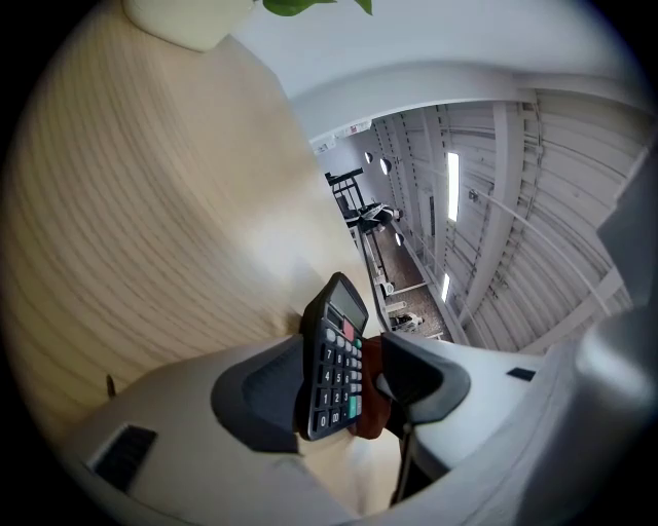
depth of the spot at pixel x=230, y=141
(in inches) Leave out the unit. 4.2
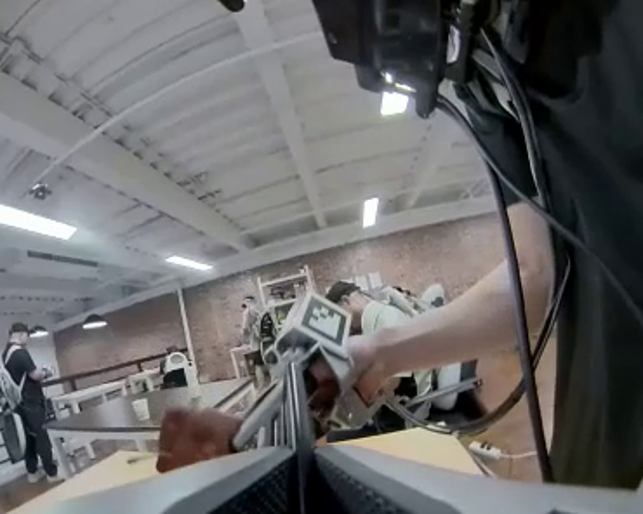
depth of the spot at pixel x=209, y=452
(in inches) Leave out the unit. 6.6
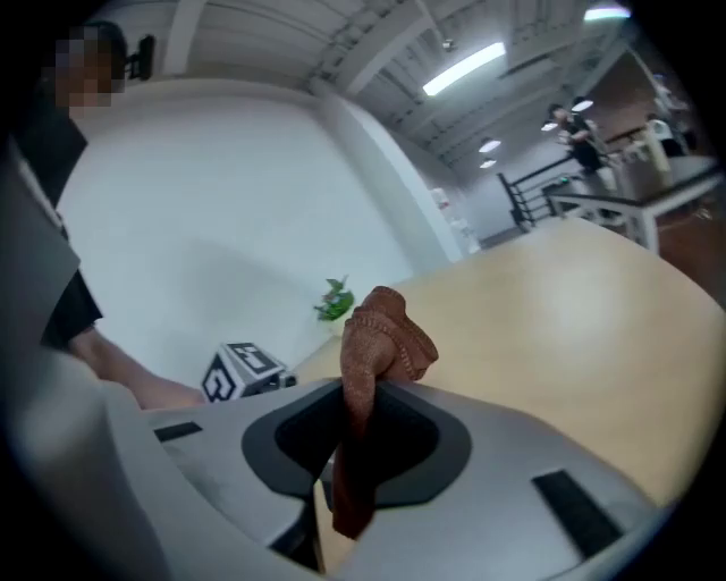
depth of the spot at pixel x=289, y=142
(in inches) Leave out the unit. 35.6
